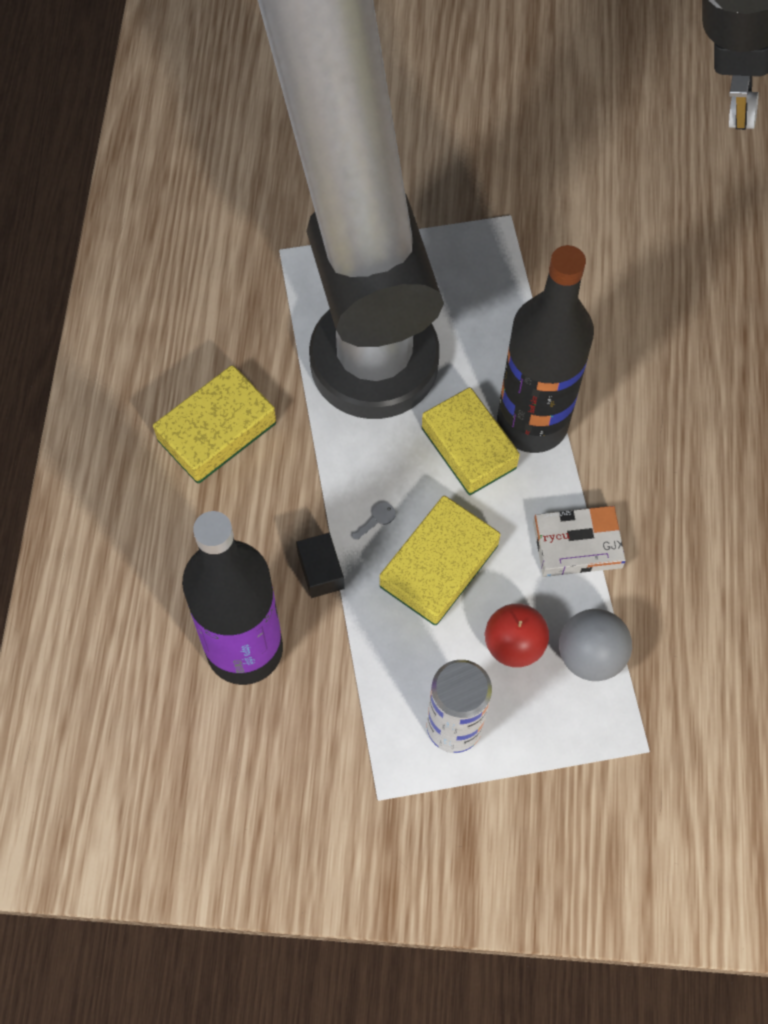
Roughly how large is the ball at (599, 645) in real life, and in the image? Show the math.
Actual span ~ 6.7 cm
Edge pixels: (559, 645), (631, 645)
Span in the image = 631 - 559 = 72 px
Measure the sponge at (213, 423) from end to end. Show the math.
Actual span ~ 11.1 cm
Edge pixels: (172, 456), (257, 390)
Span in the image = sqrt((257 - 172)**2 + (456 - 390)**2) = 108 px
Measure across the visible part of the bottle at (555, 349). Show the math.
Actual span ~ 7.3 cm
Edge pixels: (510, 341), (587, 356)
Span in the image = sqrt((587 - 510)**2 + (356 - 341)**2) = 78 px
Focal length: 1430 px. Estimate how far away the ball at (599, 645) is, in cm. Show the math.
Distance = focal length * actual span / span in the image = 1430 * 6.7 / 72 = 133.1 cm
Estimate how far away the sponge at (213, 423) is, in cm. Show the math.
Distance = focal length * actual span / span in the image = 1430 * 11.1 / 108 = 147.0 cm
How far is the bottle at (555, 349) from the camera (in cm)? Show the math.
Distance = focal length * actual span / span in the image = 1430 * 7.3 / 78 = 133.8 cm
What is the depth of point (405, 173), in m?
1.631
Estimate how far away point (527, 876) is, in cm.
131.9
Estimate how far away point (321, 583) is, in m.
1.395
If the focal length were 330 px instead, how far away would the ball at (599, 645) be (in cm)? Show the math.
Distance = focal length * actual span / span in the image = 330 * 6.7 / 72 = 30.7 cm
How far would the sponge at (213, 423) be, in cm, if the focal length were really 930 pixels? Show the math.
Distance = focal length * actual span / span in the image = 930 * 11.1 / 108 = 95.6 cm
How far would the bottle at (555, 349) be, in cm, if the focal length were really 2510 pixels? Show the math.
Distance = focal length * actual span / span in the image = 2510 * 7.3 / 78 = 234.9 cm
